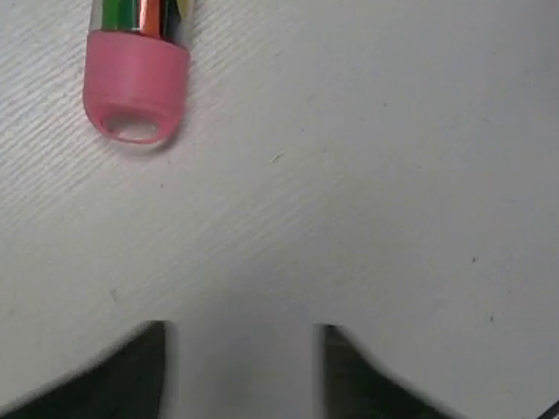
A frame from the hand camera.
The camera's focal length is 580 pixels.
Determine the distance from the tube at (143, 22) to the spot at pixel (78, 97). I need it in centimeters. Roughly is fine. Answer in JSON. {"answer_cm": 6}
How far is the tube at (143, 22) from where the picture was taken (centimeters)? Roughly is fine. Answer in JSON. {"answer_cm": 23}
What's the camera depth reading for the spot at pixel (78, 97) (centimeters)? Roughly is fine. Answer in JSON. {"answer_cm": 27}
